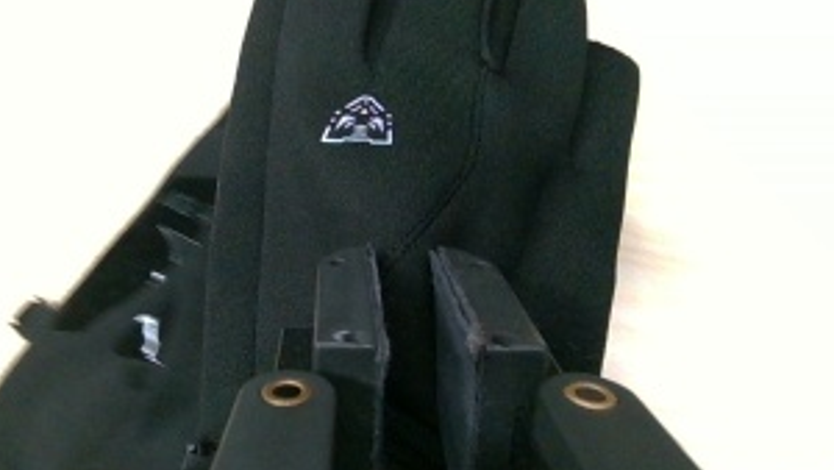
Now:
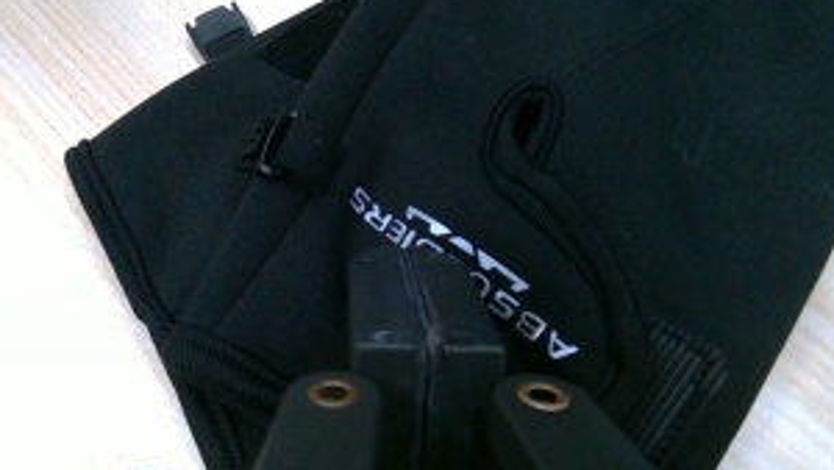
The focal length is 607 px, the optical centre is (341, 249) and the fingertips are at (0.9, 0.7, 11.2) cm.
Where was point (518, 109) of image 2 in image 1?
[191, 286]
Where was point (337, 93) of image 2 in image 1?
[91, 300]
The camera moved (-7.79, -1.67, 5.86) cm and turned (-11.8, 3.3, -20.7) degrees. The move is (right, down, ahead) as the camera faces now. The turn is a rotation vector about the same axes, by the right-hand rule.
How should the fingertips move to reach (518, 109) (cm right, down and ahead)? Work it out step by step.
Match in image 1: (191, 286)
Lens distortion: small
With the camera's turn undone = (191, 286) rotated by (11.8, -3.3, 20.7) degrees = (170, 98)
Parallax in x = 170 - 518 = -348 px
Pixels from centre = 170 - 341 = -171 px
Depth = (focal length * move right - pixels from centre * move ahead) / parallax = (607 * (-7.79) - (-171) * 5.86) / (-348) = (-4728.53 - (-1002.06)) / (-348) = -3726.47 / (-348) = 10.7 cm
Right of the camera = (x - centre x) * depth / focal length = (518 - 341) * 10.7 / 607 = 3.1 cm
Down from the camera = (y - centre y) * depth / focal length = (109 - 249) * 10.7 / 607 = -2.5 cm
From the fingertips = (right, down, depth) - fingertips = (3.1, -2.5, 10.7) - (0.9, 0.7, 11.2) = (2.2, -3.2, -0.5) cm
Between the fingers? no
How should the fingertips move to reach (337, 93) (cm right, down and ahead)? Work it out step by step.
Match in image 1: (91, 300)
Lens distortion: small
With the camera's turn undone = (91, 300) rotated by (11.8, -3.3, 20.7) degrees = (65, 74)
Parallax in x = 65 - 337 = -272 px
Pixels from centre = 65 - 341 = -276 px
Depth = (focal length * move right - pixels from centre * move ahead) / parallax = (607 * (-7.79) - (-276) * 5.86) / (-272) = (-4728.53 - (-1617.36)) / (-272) = -3111.17 / (-272) = 11.4 cm
Right of the camera = (x - centre x) * depth / focal length = (337 - 341) * 11.4 / 607 = -0.1 cm
Down from the camera = (y - centre y) * depth / focal length = (93 - 249) * 11.4 / 607 = -2.9 cm
From the fingertips = (right, down, depth) - fingertips = (-0.1, -2.9, 11.4) - (0.9, 0.7, 11.2) = (-1.0, -3.6, 0.2) cm
Between the fingers? no
